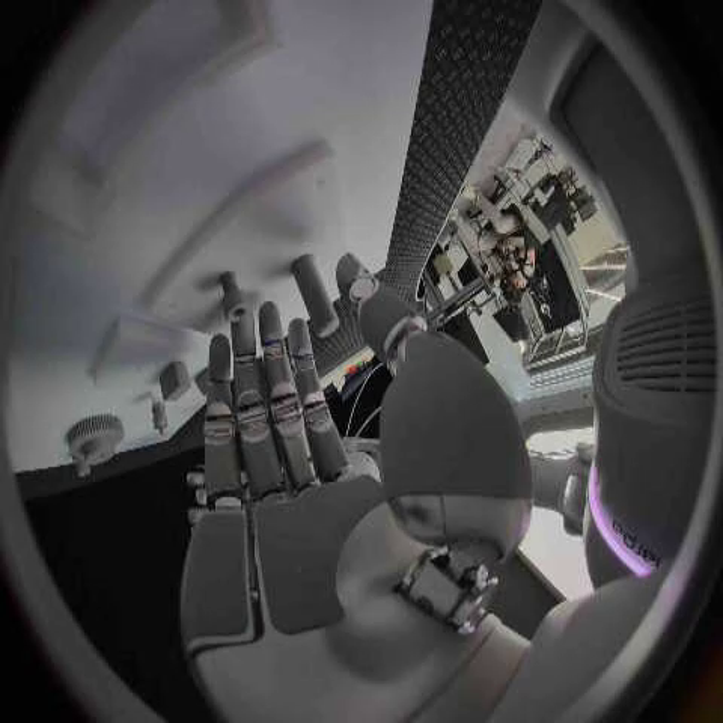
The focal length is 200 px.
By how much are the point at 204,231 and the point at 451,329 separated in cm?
128.8

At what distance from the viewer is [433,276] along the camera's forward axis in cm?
112.2

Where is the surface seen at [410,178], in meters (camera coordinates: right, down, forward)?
(0.040, -0.107, 0.123)

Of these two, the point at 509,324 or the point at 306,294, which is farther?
the point at 509,324

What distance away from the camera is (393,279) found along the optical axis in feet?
0.945

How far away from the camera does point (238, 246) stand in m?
0.080

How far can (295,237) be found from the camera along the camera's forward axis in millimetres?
102

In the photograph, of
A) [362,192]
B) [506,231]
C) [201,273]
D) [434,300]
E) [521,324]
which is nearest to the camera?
[201,273]

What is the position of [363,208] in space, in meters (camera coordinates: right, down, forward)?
(0.005, -0.081, 0.120)

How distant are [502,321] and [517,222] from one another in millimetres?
1298

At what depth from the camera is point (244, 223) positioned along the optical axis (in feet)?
0.241

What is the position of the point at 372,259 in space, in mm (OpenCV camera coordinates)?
(17, -80, 192)

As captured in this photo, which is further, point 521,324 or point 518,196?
point 521,324

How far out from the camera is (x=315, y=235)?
4.42 inches

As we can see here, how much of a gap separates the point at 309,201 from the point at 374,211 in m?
0.058

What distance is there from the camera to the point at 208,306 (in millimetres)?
97

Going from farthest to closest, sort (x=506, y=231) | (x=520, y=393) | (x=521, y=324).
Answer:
(x=520, y=393), (x=521, y=324), (x=506, y=231)

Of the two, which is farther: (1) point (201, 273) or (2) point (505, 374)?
(2) point (505, 374)

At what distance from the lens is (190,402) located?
0.620 feet

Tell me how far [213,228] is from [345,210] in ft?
0.250

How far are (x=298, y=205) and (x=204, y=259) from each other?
0.049 metres

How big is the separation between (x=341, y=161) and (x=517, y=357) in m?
3.690

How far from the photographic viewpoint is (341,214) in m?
0.112
